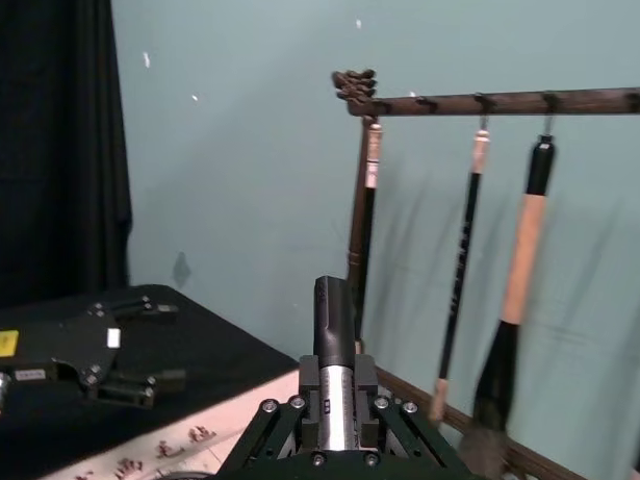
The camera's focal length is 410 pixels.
viewer distance to point 394,233:
46.5 cm
point 216,229 camera distance:
71.3 cm
far object point 143,137 vs point 478,85:
point 143,137
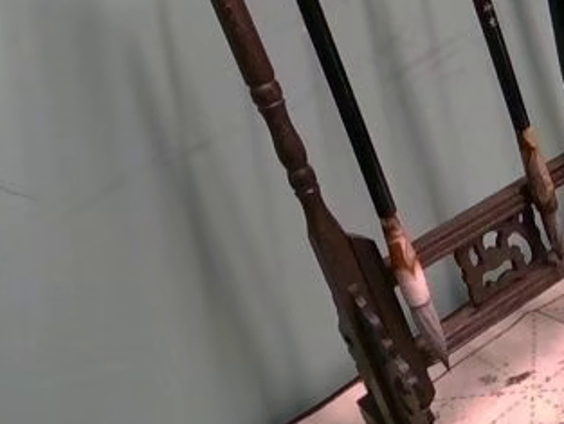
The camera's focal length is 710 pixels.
viewer distance to point 516,44:
43.4 cm
point 536,46 camera distance:
44.0 cm
far object point 206,338 vs point 548,390:
point 206,338
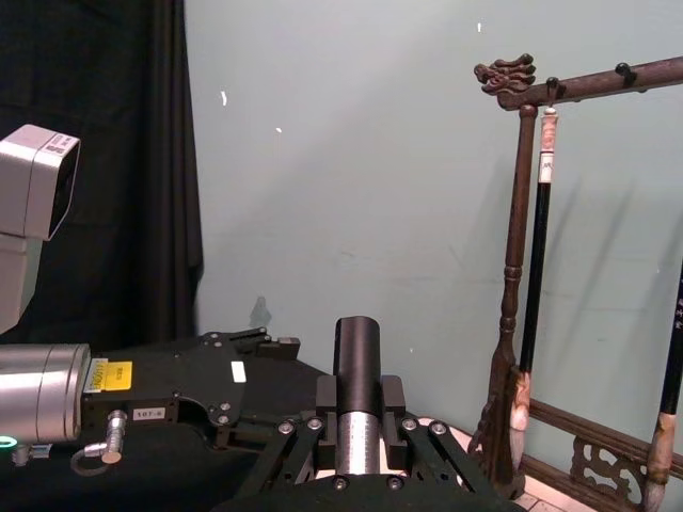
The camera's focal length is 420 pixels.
viewer distance to point 565,200:
38.8 cm
point 116,298 camera distance:
86.4 cm
far object point 649,440 vs point 140,27:
point 140,27
